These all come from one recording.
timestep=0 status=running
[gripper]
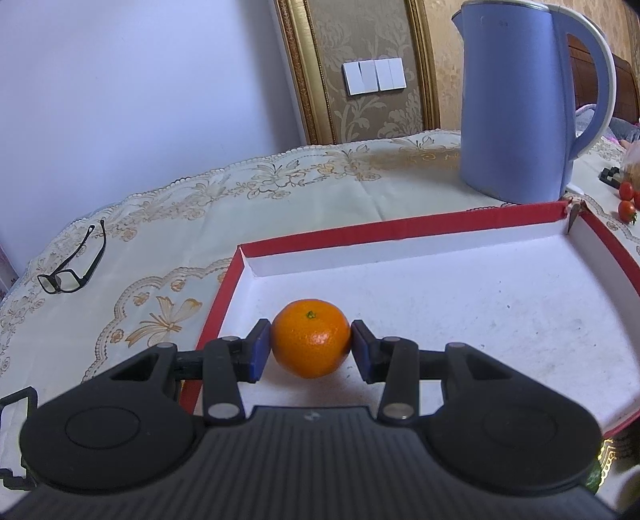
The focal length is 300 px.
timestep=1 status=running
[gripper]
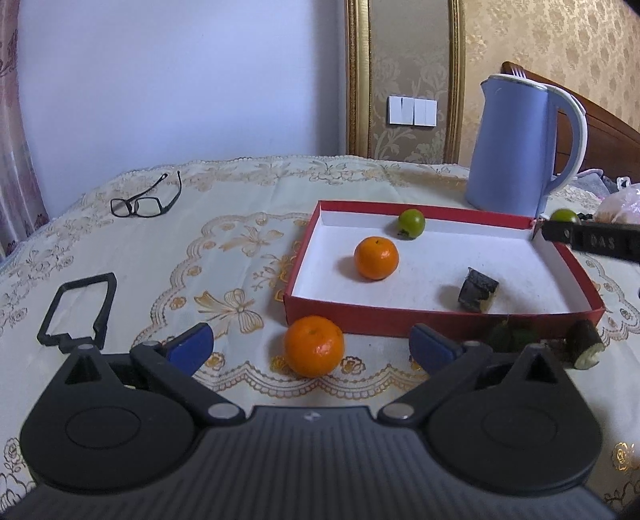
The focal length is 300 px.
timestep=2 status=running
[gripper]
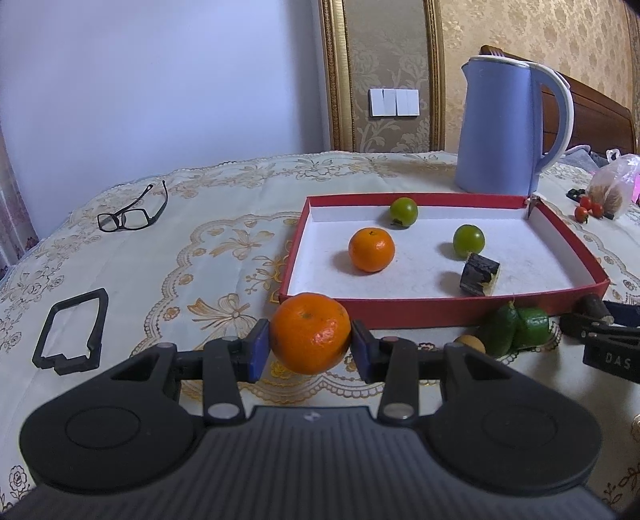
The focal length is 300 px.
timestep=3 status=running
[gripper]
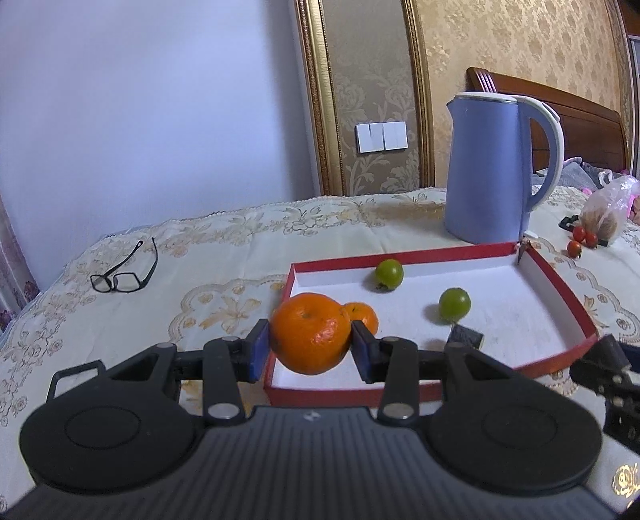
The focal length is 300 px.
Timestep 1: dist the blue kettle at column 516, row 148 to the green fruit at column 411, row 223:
22.4 cm
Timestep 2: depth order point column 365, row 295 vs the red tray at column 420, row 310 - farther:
point column 365, row 295
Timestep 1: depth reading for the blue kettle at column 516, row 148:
34.8 cm
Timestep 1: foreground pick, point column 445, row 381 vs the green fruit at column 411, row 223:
point column 445, row 381
